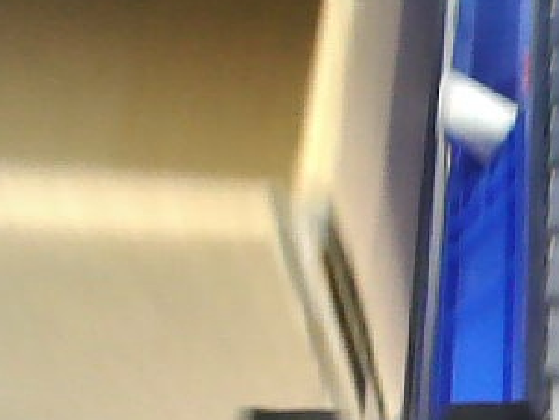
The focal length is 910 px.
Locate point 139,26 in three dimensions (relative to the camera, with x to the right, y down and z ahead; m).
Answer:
(-0.067, -0.089, 0.462)

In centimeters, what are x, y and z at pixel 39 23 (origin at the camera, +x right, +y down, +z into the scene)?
(-11.7, -9.2, 47.4)

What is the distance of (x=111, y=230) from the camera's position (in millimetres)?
186

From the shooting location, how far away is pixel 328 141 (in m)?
0.20

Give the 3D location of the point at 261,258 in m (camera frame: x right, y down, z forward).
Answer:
(-0.003, 0.010, 0.188)

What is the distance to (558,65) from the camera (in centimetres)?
45.7

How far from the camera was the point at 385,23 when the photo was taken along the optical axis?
261mm

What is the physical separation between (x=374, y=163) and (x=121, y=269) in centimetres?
8.2

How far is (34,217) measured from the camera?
0.19 metres

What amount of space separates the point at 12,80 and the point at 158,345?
269 mm

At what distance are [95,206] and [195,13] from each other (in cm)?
29.3

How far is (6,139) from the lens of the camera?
44.1 cm

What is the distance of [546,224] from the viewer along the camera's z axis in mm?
407

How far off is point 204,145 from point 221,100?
0.03 m

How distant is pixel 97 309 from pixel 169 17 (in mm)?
277

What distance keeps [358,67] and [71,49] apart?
26.9 centimetres

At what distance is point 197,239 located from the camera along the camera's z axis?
0.18m

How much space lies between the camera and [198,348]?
226mm
